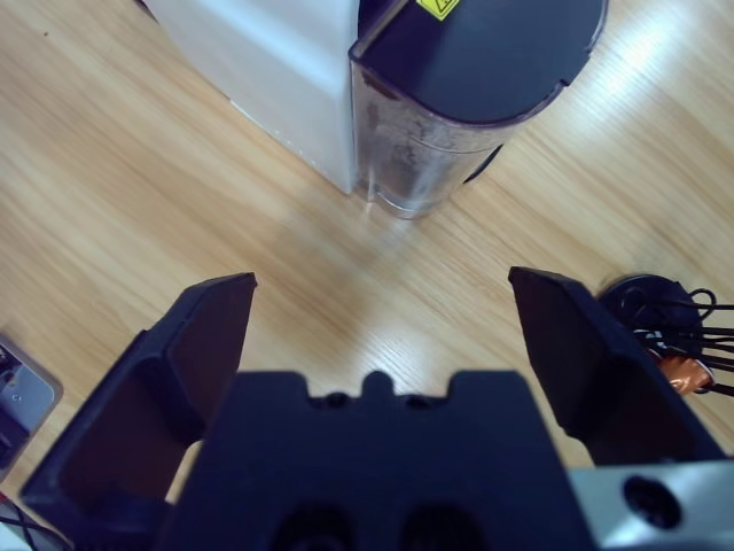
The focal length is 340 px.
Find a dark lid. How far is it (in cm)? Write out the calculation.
Pixel: (485, 63)
Opposite edges: (359, 61), (585, 61)
Apparent size = 585 − 359 = 226 px
True size ≈ 8.5 cm
Depth = focal length × true size / apparent size = 340 × 8.5 / 226 = 12.8 cm
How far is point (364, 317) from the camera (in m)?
0.290
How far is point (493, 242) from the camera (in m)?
0.297
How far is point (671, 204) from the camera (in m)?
0.307
